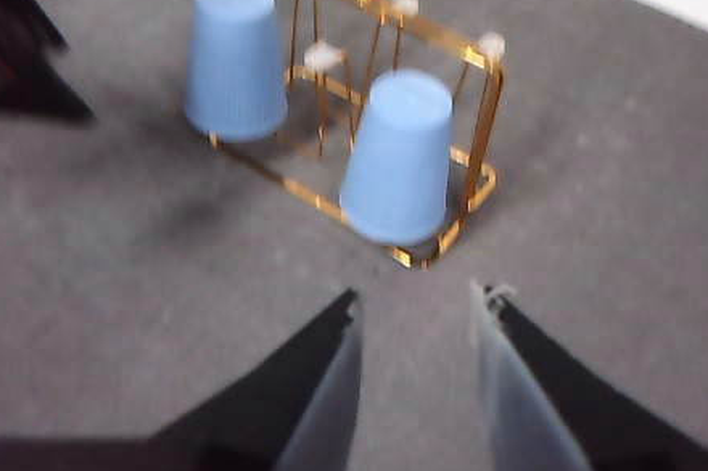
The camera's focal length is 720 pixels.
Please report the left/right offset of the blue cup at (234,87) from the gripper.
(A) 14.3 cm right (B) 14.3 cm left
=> B
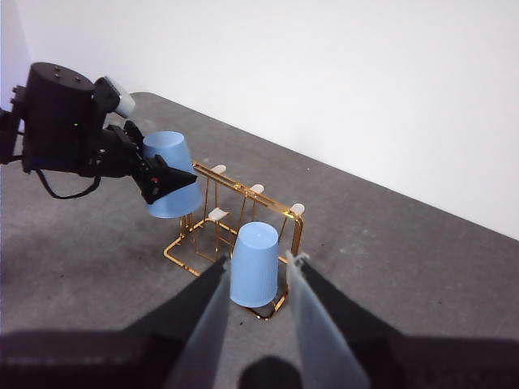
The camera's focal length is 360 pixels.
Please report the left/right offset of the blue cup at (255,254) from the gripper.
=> 1.4 cm left
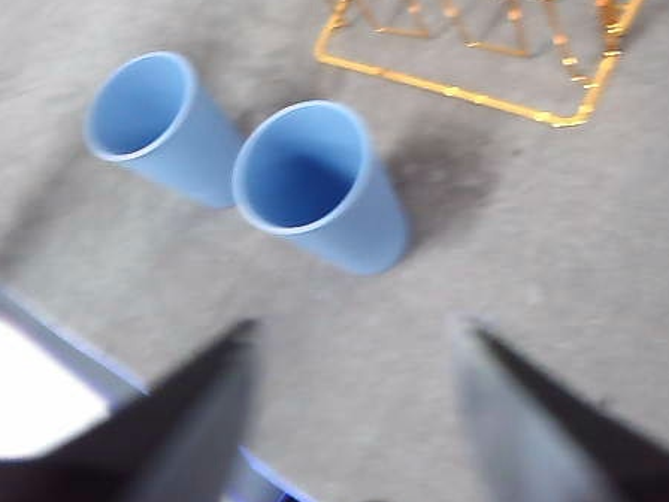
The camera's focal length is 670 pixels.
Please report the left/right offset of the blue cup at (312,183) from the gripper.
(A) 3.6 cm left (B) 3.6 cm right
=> A
